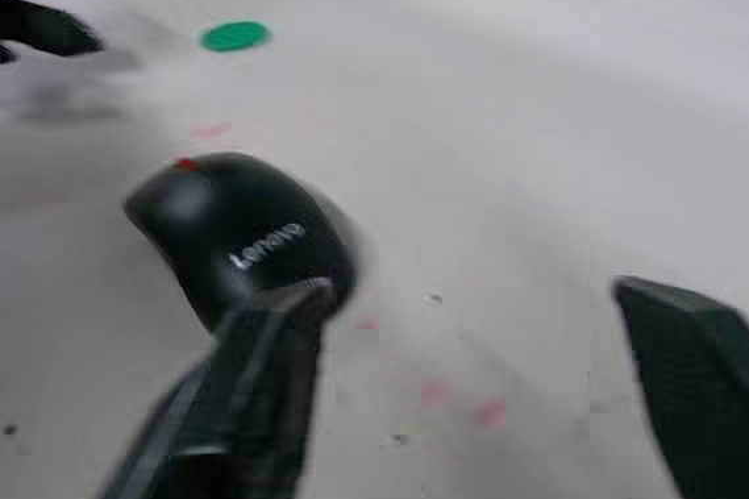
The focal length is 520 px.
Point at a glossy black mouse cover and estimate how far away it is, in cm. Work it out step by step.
Position in the image: (238, 229)
Opposite edges: (180, 285), (310, 195)
Size in the image = sqrt((310 - 180)^2 + (285 - 195)^2) = 158 px
Real size ≈ 5.9 cm
Depth = focal length * real size / size in the image = 520 * 5.9 / 158 = 19.4 cm
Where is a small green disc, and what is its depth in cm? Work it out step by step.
Position in the image: (232, 36)
Opposite edges: (200, 41), (268, 31)
Size in the image = sqrt((268 - 200)^2 + (41 - 31)^2) = 69 px
Real size ≈ 5.3 cm
Depth = focal length * real size / size in the image = 520 * 5.3 / 69 = 39.9 cm
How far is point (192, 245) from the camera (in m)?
0.186
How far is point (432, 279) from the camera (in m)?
0.197
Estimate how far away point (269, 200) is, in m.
0.196
